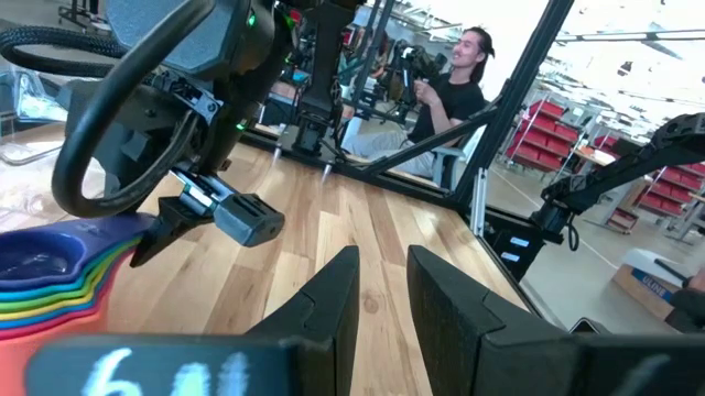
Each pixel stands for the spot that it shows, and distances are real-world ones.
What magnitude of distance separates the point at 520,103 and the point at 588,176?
21.8 cm

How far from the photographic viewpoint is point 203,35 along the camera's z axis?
0.538 ft

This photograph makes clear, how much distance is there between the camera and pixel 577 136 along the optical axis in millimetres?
4243

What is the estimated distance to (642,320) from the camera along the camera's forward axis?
110.62 inches

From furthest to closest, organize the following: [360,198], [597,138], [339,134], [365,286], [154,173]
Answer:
[597,138] → [339,134] → [360,198] → [365,286] → [154,173]

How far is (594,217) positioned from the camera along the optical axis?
4.603 m

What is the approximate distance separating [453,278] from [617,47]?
5.146 meters

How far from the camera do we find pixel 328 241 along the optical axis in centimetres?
48.8

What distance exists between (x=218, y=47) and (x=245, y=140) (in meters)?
0.597

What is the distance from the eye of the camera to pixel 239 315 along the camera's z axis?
0.315 metres

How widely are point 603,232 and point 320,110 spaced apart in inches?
208.87

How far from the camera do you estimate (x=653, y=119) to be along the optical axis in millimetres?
3993

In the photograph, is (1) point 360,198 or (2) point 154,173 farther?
(1) point 360,198

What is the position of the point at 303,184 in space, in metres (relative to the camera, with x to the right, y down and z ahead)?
(-0.093, -0.031, 0.644)

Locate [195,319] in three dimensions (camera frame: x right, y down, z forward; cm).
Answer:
(-13.2, 9.8, 29.3)

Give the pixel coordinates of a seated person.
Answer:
(440,99)

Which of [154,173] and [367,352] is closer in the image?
[154,173]

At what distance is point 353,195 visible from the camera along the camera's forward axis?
26.73 inches
